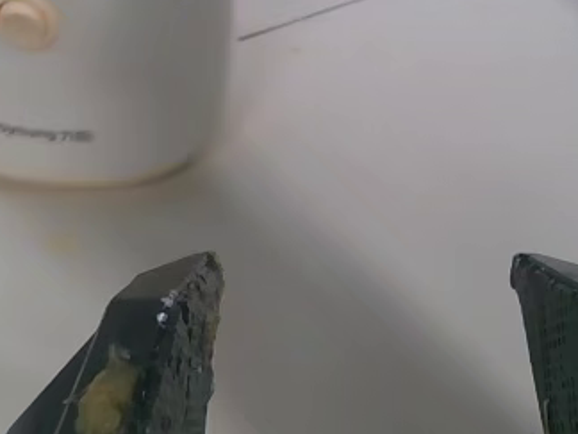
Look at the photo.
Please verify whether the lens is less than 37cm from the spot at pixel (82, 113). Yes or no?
yes
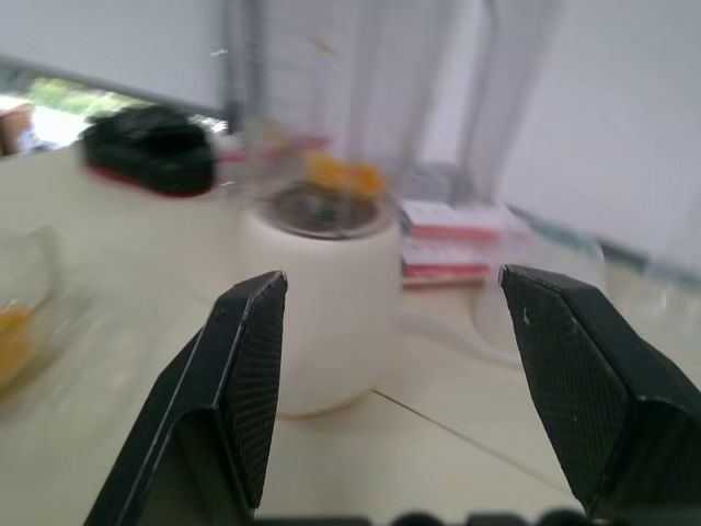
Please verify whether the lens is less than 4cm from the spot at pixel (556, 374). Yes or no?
no
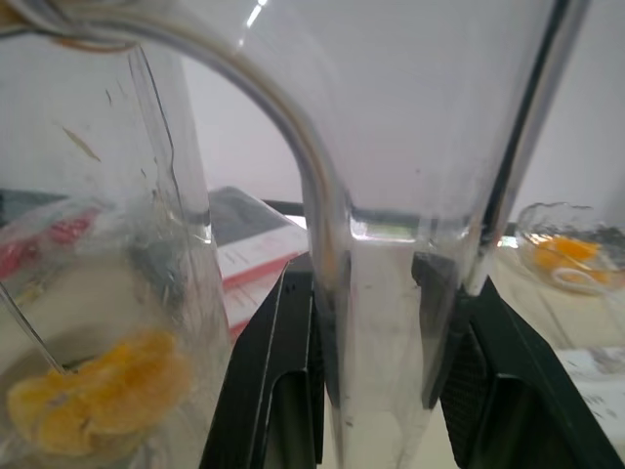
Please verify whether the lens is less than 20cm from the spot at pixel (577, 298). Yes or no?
no
